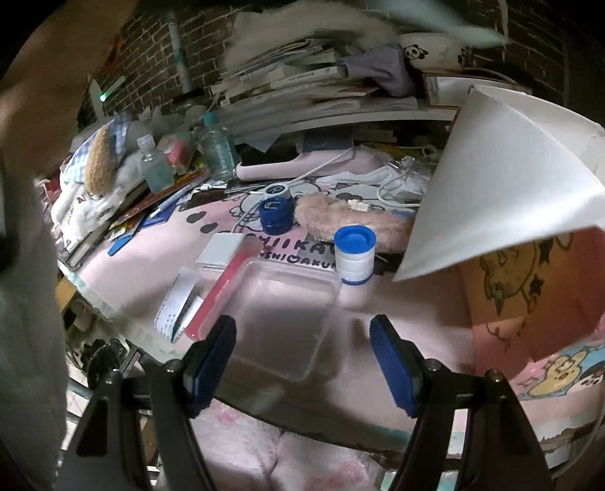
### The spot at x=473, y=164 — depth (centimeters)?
6.6 cm

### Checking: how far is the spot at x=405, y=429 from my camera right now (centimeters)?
8.9 cm

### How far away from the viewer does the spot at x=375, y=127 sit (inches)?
13.3 in

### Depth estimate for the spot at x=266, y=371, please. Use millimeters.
131 mm

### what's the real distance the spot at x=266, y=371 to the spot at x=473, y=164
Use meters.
0.153 m

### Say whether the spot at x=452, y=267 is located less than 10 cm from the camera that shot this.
No

